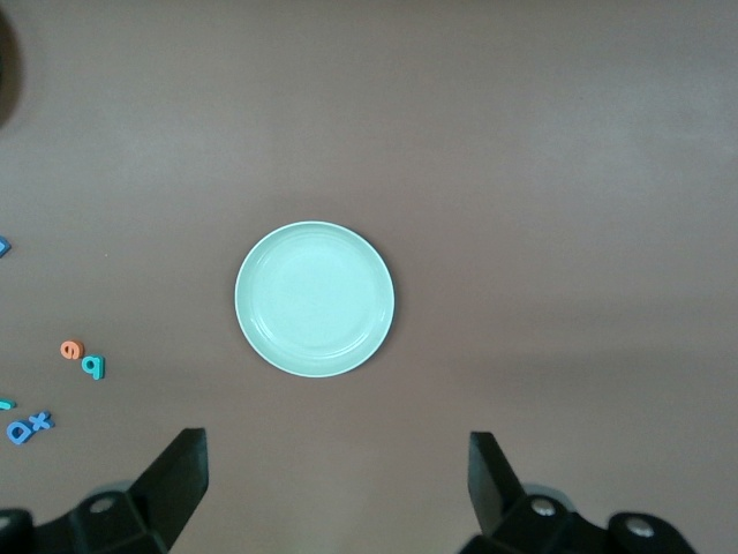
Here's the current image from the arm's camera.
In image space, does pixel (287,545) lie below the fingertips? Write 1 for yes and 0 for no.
1
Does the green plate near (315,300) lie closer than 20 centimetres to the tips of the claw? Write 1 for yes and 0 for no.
0
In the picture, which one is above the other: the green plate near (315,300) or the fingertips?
the green plate near (315,300)
